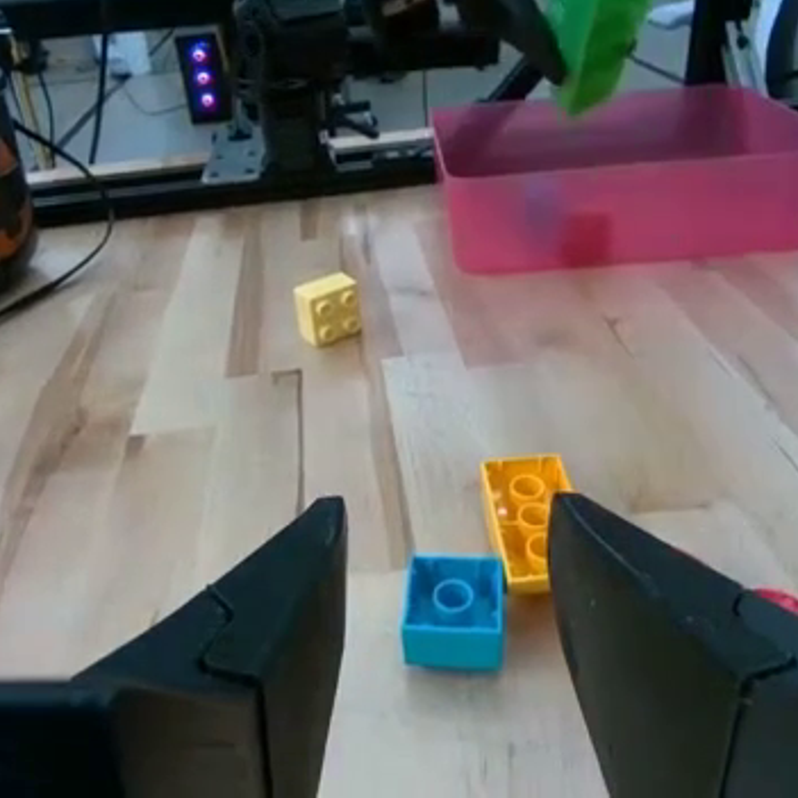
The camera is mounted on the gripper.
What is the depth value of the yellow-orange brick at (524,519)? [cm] roughly 26.8 centimeters
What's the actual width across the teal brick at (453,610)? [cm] roughly 3.3 centimeters
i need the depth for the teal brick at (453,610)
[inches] roughly 9.3 inches
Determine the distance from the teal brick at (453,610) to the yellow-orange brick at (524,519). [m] roughly 0.049 meters
